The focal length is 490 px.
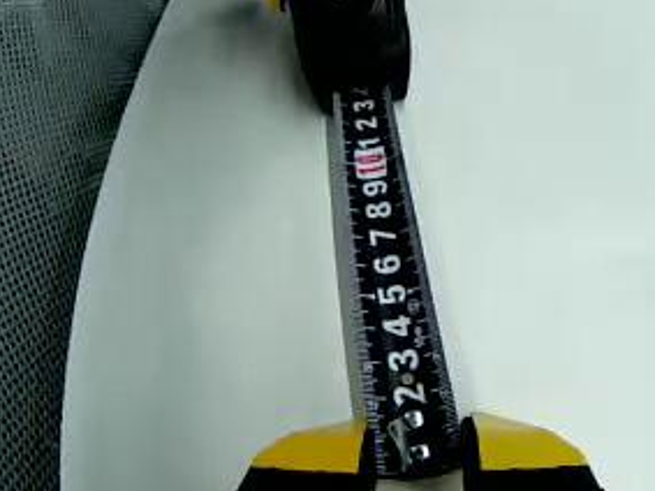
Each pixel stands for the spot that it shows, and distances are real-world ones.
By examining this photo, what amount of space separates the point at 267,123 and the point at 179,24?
12.0 centimetres

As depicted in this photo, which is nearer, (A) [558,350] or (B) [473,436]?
(B) [473,436]

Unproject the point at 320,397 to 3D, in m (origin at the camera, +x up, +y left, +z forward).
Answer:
(-0.045, 0.003, 0.142)

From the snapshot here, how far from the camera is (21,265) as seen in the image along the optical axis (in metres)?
0.183

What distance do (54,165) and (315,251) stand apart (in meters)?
0.142

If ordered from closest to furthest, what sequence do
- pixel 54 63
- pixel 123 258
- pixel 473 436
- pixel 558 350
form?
pixel 473 436 < pixel 558 350 < pixel 123 258 < pixel 54 63

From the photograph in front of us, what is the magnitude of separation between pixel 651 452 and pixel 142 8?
343 millimetres

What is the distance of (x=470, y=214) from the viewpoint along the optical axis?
162mm

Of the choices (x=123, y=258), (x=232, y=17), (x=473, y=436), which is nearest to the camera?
(x=473, y=436)

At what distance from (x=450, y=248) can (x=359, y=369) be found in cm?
5.2

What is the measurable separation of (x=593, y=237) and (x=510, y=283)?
0.035 metres

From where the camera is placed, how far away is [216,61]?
0.774ft

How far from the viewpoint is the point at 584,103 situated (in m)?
0.177

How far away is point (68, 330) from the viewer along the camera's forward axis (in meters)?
0.197

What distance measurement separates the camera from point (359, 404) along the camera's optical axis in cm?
13.7

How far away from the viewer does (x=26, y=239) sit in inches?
7.41

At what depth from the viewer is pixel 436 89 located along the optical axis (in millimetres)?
196

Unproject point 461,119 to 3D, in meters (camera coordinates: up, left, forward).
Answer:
(0.050, -0.053, 0.185)

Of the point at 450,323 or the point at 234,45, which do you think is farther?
the point at 234,45

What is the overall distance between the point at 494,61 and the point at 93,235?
0.624 ft

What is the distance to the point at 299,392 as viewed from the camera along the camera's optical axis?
0.472ft

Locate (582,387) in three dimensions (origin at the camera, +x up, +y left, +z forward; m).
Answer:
(-0.044, -0.072, 0.126)

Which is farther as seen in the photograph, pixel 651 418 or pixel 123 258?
pixel 123 258
